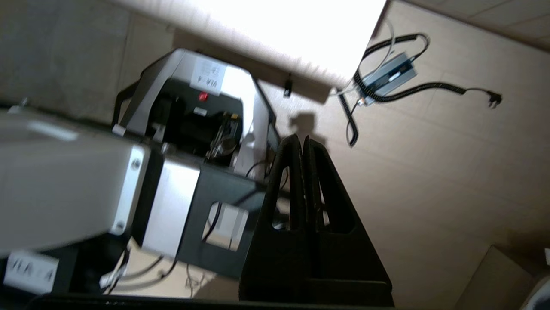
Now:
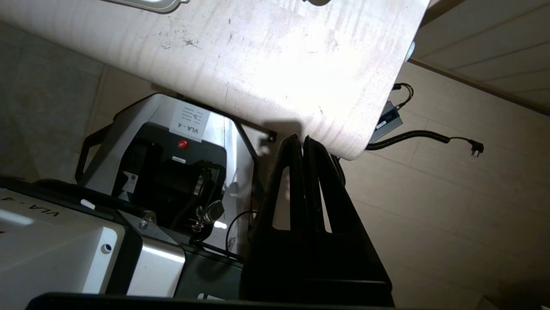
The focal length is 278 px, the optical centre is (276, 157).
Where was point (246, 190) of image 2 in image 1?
[262, 142]
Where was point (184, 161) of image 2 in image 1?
[204, 113]
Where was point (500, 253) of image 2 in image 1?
[511, 204]
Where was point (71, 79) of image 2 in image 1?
[101, 41]
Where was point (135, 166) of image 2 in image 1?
[163, 117]
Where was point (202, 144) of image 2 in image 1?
[220, 97]
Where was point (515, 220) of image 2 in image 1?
[530, 171]
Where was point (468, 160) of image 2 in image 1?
[484, 111]
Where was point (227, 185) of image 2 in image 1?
[244, 135]
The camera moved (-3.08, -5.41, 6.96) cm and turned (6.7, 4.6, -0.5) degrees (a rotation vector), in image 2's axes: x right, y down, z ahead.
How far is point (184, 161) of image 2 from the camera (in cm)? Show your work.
In image 1: (204, 113)
Lens distortion: small
Corrected for the turn = (204, 113) rotated by (-6.7, -4.6, 0.5) degrees = (181, 144)
Parallax in y = 144 - 161 = -17 px
Pixels from centre = 144 - 157 = -13 px
Depth = (focal length × move down - pixels from centre × move ahead) / parallax = (278 × (-5.41) - (-13) × 6.96) / (-17) = (-1503.98 - (-90.48)) / (-17) = -1413.5 / (-17) = 83.1 cm
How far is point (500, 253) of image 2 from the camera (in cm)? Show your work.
In image 1: (511, 204)
Lens distortion: small
Corrected for the turn = (511, 204) rotated by (-6.7, -4.6, 0.5) degrees = (480, 236)
Parallax in x = 480 - 500 = -20 px
Pixels from centre = 480 - 276 = 204 px
Depth = (focal length × move right - pixels from centre × move ahead) / parallax = (278 × (-3.08) - 204 × 6.96) / (-20) = (-856.24 - 1419.84) / (-20) = -2276.08 / (-20) = 113.8 cm
